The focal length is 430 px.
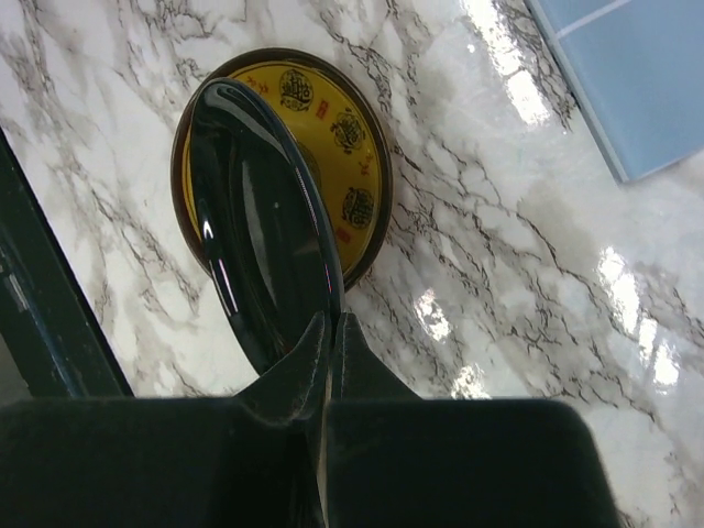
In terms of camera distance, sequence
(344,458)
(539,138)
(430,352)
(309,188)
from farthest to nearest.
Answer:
(430,352)
(539,138)
(309,188)
(344,458)

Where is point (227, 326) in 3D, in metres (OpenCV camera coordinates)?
(-0.092, 0.043, 0.310)

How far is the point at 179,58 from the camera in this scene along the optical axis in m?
0.280

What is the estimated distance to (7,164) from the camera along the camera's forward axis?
37.6 centimetres

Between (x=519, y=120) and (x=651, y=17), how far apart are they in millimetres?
64

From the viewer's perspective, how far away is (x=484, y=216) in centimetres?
22.6

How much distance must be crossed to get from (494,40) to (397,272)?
129 mm

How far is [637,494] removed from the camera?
8.83 inches

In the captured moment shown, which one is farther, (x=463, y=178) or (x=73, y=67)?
(x=73, y=67)

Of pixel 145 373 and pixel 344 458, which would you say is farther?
pixel 145 373

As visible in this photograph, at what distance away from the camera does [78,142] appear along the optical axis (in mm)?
333

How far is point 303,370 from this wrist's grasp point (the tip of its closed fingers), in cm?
5.4

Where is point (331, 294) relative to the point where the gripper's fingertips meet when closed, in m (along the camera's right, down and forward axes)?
(-0.003, -0.009, 0.019)

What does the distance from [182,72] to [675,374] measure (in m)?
0.333

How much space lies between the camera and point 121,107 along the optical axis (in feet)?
1.012

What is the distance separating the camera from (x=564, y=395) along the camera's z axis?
229 mm

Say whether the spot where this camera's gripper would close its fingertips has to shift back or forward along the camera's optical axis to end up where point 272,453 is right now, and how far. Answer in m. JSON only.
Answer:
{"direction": "back", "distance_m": 0.102}

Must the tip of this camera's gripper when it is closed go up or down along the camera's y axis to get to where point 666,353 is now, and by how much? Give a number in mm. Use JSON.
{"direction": "down", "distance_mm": 23}

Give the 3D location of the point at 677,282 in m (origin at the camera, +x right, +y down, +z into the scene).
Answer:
(0.150, 0.007, 0.198)

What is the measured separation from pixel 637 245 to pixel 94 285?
15.23 inches

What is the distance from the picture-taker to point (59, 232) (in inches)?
14.27

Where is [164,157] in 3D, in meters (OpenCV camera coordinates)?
(-0.134, -0.076, 0.302)

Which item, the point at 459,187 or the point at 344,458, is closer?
the point at 344,458

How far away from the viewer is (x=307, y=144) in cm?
25.4

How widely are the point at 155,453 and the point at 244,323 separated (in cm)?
17.2

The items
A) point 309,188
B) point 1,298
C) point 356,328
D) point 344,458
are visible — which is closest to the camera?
point 344,458

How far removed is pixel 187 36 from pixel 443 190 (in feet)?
0.635
